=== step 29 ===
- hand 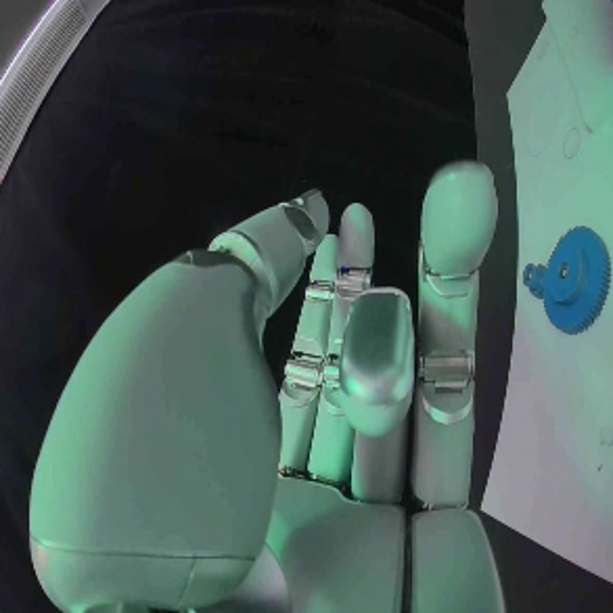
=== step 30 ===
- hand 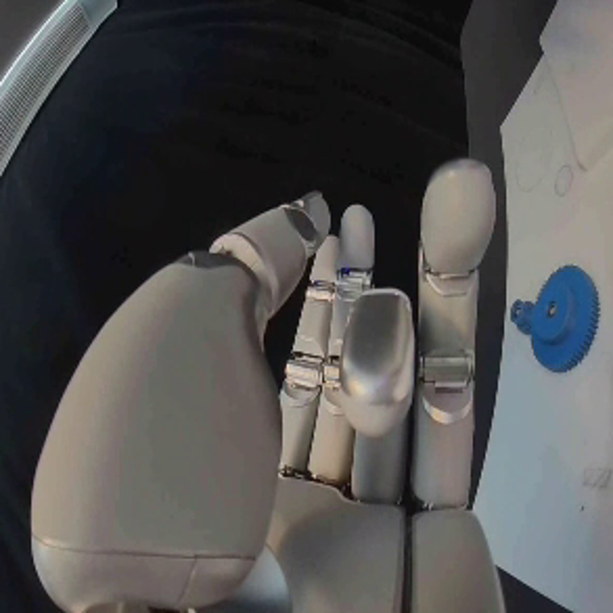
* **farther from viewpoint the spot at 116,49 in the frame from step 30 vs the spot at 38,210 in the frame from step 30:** spot at 116,49 in the frame from step 30
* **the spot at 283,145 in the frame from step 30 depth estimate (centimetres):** 65.5
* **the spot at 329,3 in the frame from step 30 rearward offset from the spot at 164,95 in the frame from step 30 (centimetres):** 12.3
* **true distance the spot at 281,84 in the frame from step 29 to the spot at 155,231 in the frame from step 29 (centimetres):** 44.7
